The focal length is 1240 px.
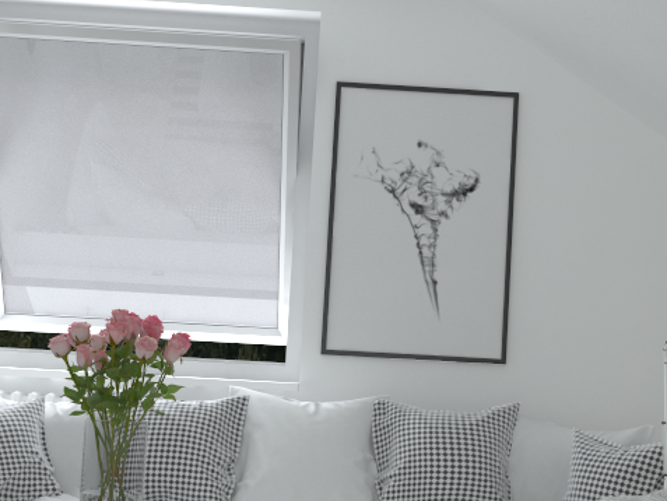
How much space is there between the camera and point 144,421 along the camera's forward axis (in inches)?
129

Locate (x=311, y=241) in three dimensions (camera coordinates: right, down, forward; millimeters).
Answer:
(-85, -35, 4858)

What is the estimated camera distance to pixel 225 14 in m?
5.08

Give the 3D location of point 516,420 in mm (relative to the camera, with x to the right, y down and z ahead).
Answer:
(657, 609, 4398)

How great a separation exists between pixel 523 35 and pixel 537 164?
0.51m

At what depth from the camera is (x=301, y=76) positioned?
5.17m

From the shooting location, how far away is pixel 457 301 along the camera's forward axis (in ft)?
15.8

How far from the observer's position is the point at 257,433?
4.35m

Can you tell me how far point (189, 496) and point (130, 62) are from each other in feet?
5.69

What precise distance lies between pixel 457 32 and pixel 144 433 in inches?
92.5

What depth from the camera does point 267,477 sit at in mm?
4209

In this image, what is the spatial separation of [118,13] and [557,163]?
1868 millimetres

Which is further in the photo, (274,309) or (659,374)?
(274,309)

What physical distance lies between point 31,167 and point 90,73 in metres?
0.48

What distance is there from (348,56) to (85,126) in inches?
42.6

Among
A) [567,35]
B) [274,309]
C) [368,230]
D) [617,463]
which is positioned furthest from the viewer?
[274,309]

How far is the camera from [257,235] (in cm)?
517

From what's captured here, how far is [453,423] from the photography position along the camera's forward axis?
4308 mm

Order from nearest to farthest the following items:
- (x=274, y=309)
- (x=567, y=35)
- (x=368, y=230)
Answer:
(x=567, y=35) → (x=368, y=230) → (x=274, y=309)

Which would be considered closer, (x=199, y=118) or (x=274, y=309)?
(x=199, y=118)

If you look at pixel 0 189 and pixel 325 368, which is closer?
pixel 325 368

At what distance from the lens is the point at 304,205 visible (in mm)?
5011

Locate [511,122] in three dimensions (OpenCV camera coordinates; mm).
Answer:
(701, -504, 4877)
